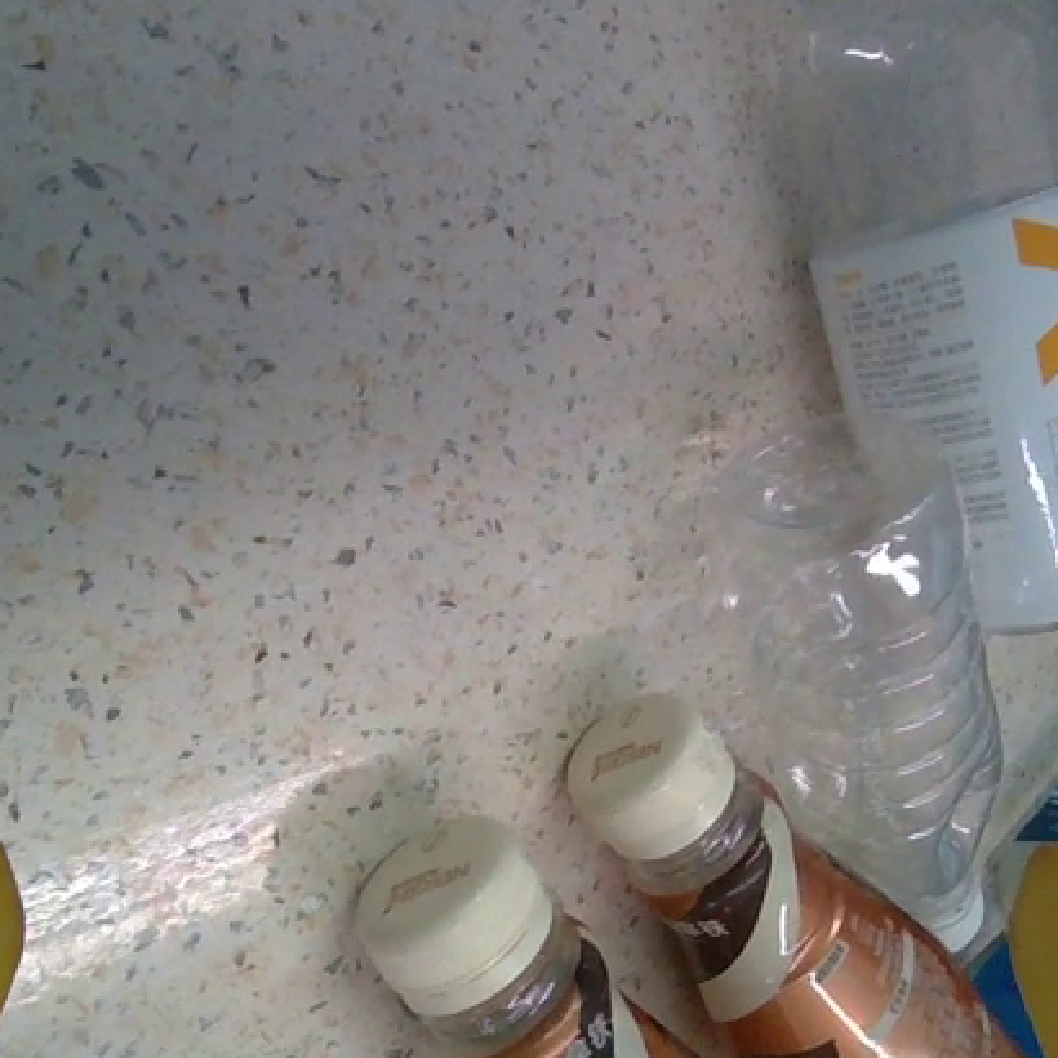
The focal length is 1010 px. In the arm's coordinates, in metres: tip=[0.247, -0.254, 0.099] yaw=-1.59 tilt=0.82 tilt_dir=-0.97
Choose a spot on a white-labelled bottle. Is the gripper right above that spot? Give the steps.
White-labelled bottle: at (976, 295)
Spot straight below the gripper: (152, 728)
Error right in the picture ~ 0.167 m
Error up in the picture ~ 0.082 m
Picture right, in the arm's axes = (cos(yaw), sin(yaw)) = (cos(-1.59), sin(-1.59)) = (-0.019, -1.000)
Picture up, in the arm's axes = (-sin(yaw), cos(yaw)) = (1.000, -0.019)
Move = error right * picture right + error up * picture up = 0.167 * (-0.019, -1.000) + 0.082 * (1.000, -0.019) = (0.079, -0.169) m
Goal = tip + move = (0.247, -0.254) + (0.079, -0.169) = (0.326, -0.423) m
Distance to move = sqrt(0.079**2 + (-0.169)**2) = 0.187 m
Lined up (within 0.02 m)? 0.187 >= 0.02, so no
